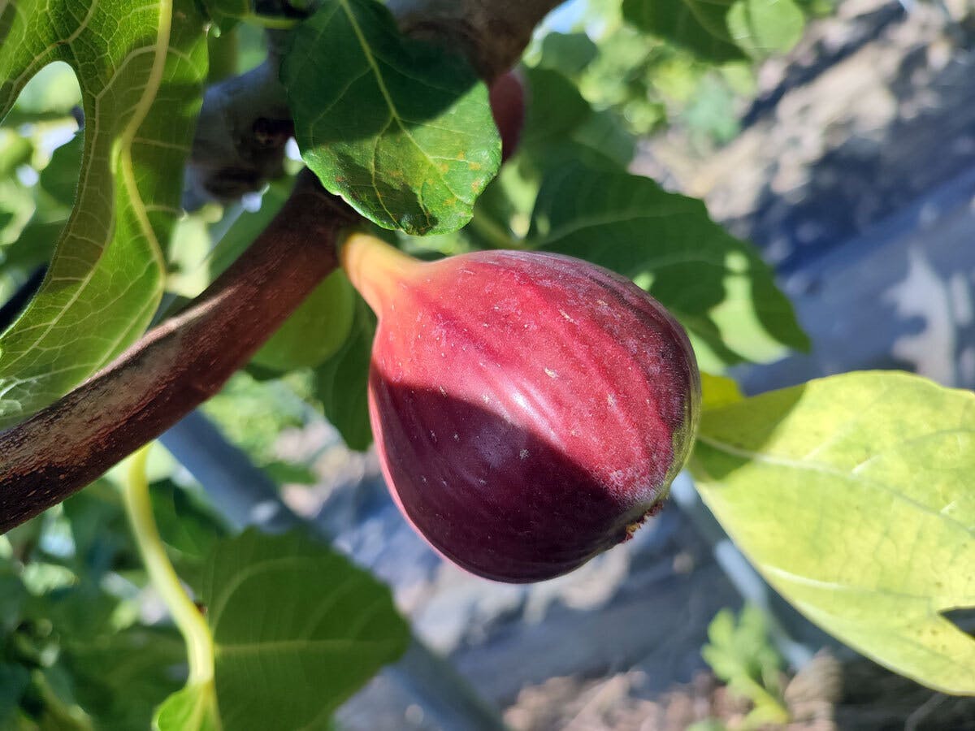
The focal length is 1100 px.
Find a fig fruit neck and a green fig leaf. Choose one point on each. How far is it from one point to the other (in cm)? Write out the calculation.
Fig fruit neck: pixel (375, 268), depth ~ 18.5 cm
Green fig leaf: pixel (671, 260), depth ~ 24.5 cm
Offset in the image plane ~ 6.0 cm
Depth offset = 24.5 - 18.5 = 6.0 cm
Distance = sqrt(offset in the image plane**2 + depth offset**2) = sqrt(6.0**2 + 6.0**2) = 8.5 cm
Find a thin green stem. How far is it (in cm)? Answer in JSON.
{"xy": [166, 571], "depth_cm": 21.9}
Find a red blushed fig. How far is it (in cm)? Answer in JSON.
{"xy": [523, 404], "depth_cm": 15.8}
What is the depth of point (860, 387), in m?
0.185
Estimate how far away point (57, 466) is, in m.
0.150
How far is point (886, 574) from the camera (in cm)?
18.4
